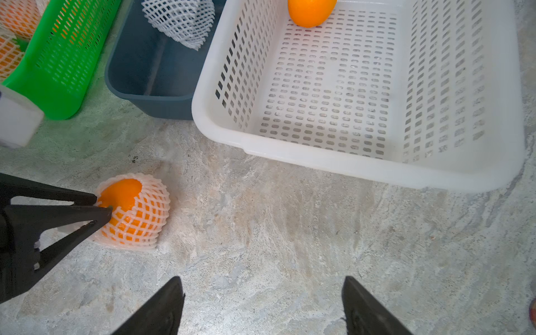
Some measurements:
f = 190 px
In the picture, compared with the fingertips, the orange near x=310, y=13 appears higher.
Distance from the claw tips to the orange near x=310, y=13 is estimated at 0.35 meters.
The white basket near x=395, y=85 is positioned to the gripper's right.
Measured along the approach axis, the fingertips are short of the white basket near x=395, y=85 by 0.23 meters.
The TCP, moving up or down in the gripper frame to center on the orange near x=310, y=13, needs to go 0.17 meters up.
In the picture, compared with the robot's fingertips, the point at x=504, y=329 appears lower.
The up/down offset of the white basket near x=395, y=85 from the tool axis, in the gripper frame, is 0.08 meters up.
